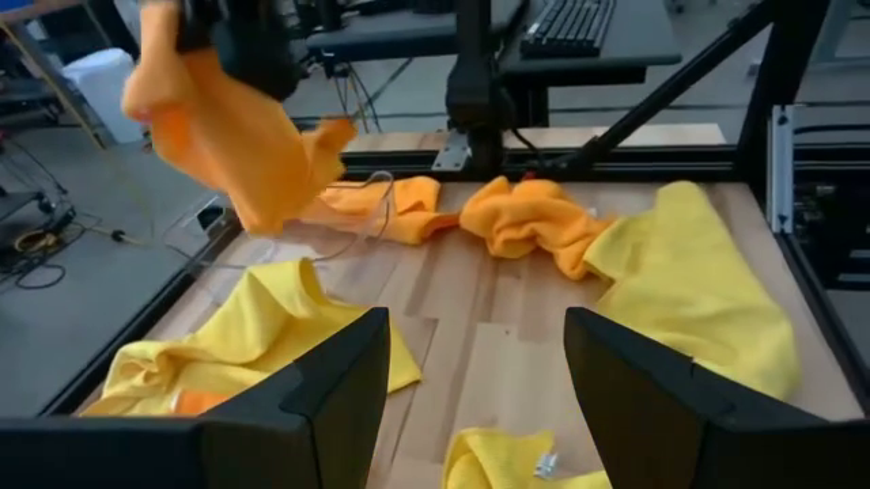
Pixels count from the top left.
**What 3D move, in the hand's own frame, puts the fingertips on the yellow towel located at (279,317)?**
Left 181 mm; down 172 mm; forward 316 mm

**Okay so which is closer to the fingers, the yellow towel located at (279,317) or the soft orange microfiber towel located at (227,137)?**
The soft orange microfiber towel

